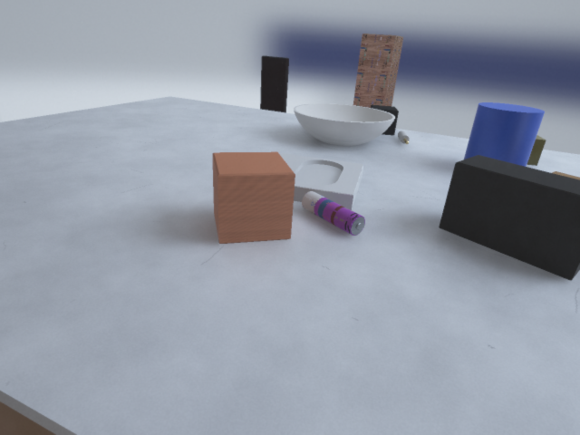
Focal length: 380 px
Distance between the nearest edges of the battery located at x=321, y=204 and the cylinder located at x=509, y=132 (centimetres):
20.1
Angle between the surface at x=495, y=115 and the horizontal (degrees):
90
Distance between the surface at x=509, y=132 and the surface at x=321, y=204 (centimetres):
22.2
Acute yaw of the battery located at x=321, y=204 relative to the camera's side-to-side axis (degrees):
52
